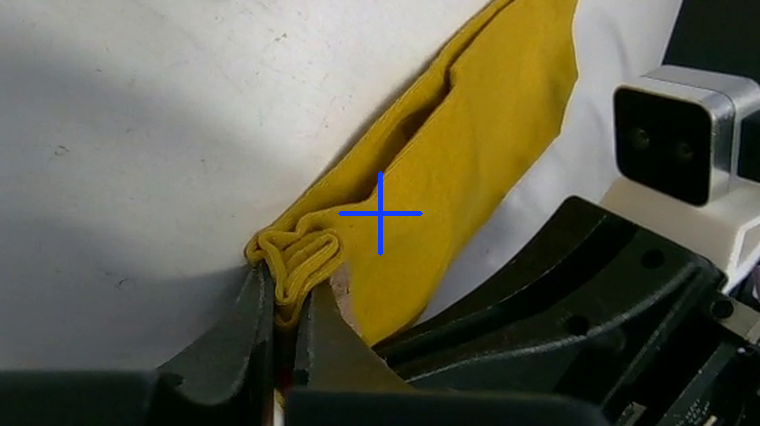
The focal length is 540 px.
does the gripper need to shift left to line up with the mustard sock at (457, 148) nope
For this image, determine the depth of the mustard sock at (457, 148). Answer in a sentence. The mustard sock at (457, 148) sits about 19.5cm away.
